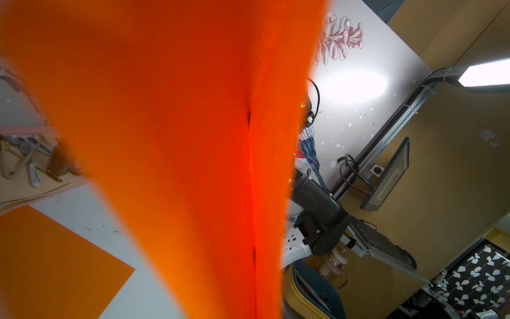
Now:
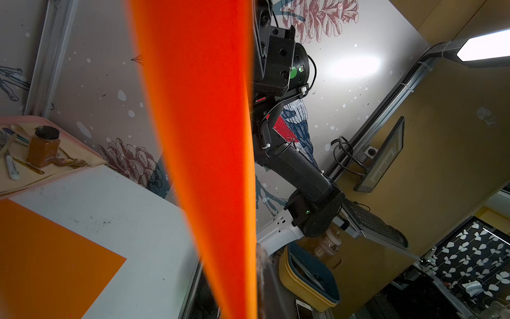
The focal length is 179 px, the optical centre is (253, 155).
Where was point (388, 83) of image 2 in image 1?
[392, 105]
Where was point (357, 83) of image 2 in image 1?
[362, 103]
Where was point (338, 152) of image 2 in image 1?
[344, 169]
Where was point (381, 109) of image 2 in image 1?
[386, 129]
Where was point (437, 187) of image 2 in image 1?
[445, 207]
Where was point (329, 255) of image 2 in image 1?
[335, 274]
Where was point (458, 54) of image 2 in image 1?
[459, 80]
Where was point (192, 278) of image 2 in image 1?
hidden
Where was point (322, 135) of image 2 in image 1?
[328, 152]
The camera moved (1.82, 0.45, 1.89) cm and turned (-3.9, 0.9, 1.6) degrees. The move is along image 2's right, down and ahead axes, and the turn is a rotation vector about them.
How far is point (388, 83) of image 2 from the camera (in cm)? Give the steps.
In image 1: (392, 105)
Lens distortion: small
With the camera's turn undone = (392, 105) rotated by (3.9, -0.9, -1.6) degrees = (389, 88)
Disparity in y = 88 - 83 = 5 px, too small to triangulate
Depth: about 61.9 cm
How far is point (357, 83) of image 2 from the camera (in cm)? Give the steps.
In image 1: (362, 103)
Lens distortion: small
With the camera's turn undone = (362, 103) rotated by (3.9, -0.9, -1.6) degrees = (359, 87)
Disparity in y = 87 - 83 = 4 px, too small to triangulate
Depth: about 62.0 cm
